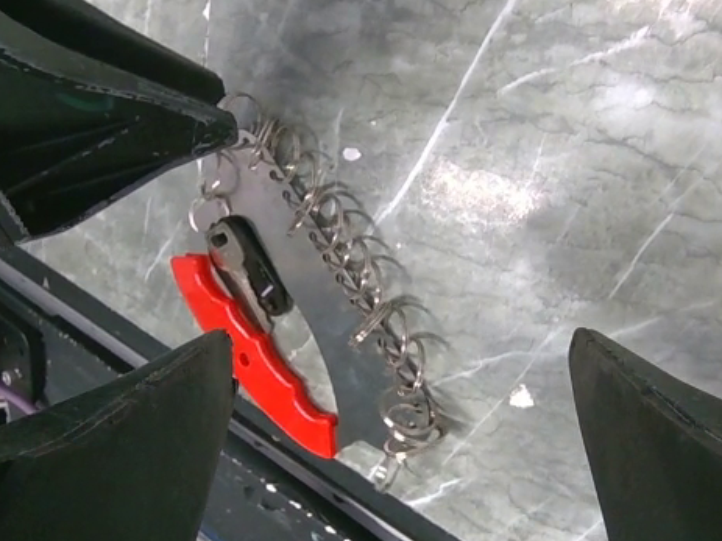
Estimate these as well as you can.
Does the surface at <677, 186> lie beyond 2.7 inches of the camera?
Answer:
yes
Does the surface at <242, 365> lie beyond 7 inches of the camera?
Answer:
yes
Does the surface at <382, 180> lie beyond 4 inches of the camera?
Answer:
yes
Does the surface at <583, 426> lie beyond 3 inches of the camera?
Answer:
yes
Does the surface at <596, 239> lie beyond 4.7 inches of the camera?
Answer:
yes
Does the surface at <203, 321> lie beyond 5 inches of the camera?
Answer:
yes
